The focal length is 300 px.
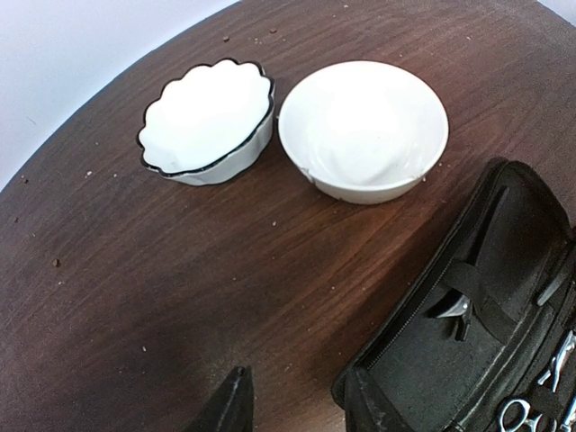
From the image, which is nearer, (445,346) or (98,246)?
(445,346)

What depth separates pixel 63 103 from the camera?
15.31 inches

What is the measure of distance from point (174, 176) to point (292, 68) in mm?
185

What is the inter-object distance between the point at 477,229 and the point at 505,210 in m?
0.033

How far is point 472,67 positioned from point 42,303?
57.4cm

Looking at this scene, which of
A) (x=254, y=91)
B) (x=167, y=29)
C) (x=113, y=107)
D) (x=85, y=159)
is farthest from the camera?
(x=167, y=29)

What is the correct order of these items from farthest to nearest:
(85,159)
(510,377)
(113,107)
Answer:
(113,107)
(85,159)
(510,377)

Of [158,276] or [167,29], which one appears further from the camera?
[167,29]

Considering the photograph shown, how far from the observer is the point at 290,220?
0.246m

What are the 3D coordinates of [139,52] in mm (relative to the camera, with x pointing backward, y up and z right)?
(-410, 292, -265)

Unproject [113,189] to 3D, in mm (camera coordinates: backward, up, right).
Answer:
(-303, 41, -208)

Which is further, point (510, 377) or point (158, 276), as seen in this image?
point (158, 276)

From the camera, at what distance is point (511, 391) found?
0.515ft

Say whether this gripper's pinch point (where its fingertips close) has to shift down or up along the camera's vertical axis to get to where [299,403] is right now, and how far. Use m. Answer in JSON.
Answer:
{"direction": "down", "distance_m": 0.076}

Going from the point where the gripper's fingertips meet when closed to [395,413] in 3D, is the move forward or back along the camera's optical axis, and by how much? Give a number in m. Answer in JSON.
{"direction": "back", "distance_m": 0.029}

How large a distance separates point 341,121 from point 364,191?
0.094 m

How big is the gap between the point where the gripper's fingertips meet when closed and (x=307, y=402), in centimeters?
12.5

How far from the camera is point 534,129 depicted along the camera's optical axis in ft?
0.758

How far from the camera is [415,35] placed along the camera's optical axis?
303 mm

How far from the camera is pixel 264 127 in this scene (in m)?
0.239

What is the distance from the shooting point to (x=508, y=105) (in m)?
0.246

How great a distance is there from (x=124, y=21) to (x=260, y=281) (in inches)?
17.83

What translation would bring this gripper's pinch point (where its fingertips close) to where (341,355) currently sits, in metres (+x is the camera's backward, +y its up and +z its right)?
(-0.108, -0.040, 0.032)

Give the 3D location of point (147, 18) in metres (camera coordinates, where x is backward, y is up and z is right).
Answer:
(-0.370, 0.333, -0.239)

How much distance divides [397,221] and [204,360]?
7.39 inches

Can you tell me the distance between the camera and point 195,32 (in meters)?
0.395

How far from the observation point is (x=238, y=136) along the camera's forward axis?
281 mm
